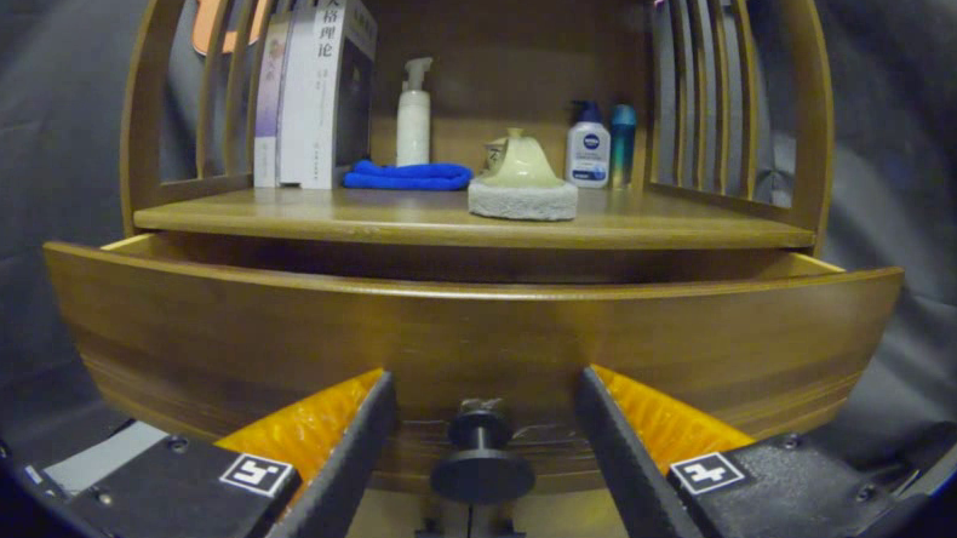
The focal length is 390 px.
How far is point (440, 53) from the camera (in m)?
0.52
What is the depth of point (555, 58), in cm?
53.1
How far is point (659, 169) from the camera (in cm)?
53.6
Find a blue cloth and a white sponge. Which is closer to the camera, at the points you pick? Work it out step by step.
Blue cloth: pixel (437, 176), depth ~ 41.7 cm
White sponge: pixel (513, 202), depth ~ 23.4 cm
Comparison: 23.4 < 41.7
Closer to the camera: white sponge
